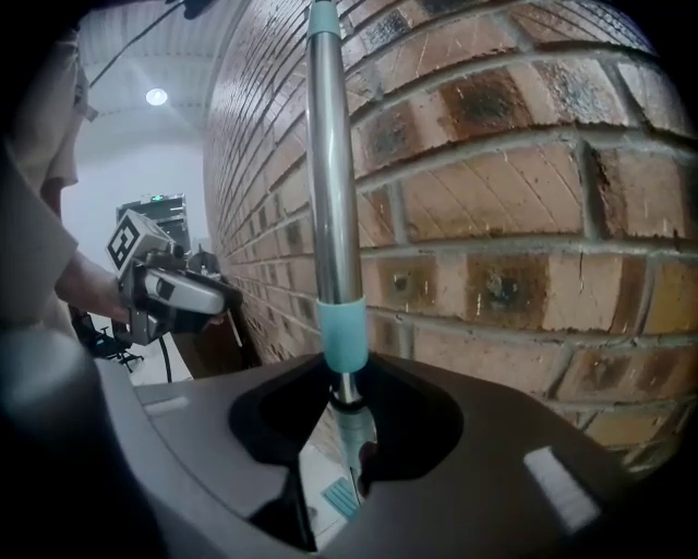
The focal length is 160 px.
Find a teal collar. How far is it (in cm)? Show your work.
Position in the image: (340, 334)
Edges: (321, 338), (366, 334)
Size in the image = sqrt((366 - 321)^2 + (338 - 334)^2) = 45 px
Real size: about 2.4 cm
Depth = focal length * real size / size in the image = 160 * 2.4 / 45 = 8.5 cm
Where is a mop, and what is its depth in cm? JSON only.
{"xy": [332, 163], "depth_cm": 6.7}
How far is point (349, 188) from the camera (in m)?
0.072
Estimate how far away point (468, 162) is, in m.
0.076
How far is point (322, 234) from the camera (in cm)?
7.6
